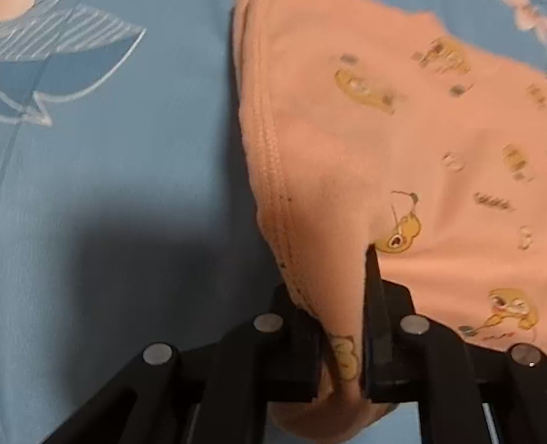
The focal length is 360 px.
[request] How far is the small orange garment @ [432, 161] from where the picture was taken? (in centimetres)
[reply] 16.6 centimetres.
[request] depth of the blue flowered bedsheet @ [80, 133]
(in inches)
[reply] 5.6 inches.
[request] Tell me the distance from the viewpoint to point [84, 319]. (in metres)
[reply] 0.126 metres.
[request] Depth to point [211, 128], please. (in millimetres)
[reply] 158 millimetres.
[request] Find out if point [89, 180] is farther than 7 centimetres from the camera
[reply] Yes.
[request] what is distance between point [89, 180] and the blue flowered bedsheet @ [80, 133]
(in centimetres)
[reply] 2.3 centimetres.
